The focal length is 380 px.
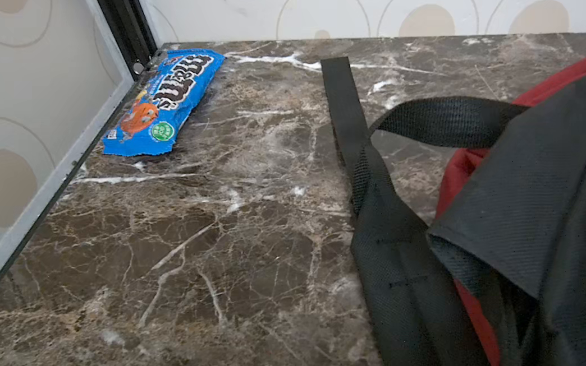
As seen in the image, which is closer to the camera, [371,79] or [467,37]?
[371,79]

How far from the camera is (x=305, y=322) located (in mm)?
190

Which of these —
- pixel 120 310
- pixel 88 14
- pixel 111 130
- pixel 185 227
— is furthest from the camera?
pixel 88 14

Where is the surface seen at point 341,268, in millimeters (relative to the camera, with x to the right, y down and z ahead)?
(28, 46, 209)

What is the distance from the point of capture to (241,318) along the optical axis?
0.645 feet

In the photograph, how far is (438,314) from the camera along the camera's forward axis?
17.5 centimetres

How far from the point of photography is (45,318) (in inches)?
8.41

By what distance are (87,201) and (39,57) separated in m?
0.155

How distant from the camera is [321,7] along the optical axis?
416mm

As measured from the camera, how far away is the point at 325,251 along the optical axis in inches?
8.62

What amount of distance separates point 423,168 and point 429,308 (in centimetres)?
10.5

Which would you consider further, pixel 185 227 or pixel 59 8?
pixel 59 8

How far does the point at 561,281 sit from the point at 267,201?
171 mm

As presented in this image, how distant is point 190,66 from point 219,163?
108 mm

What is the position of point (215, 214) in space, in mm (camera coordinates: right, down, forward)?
(-50, 20, 251)

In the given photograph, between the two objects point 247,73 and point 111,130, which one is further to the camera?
point 247,73

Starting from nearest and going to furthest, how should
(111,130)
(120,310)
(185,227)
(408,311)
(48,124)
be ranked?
(408,311), (120,310), (185,227), (111,130), (48,124)

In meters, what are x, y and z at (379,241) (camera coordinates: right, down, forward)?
(0.049, 0.031, 0.206)

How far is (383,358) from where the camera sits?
0.170 metres

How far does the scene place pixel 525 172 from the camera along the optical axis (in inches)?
5.73

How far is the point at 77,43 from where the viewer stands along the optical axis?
15.45 inches

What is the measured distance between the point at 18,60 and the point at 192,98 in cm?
14.4

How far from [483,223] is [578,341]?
0.046 meters
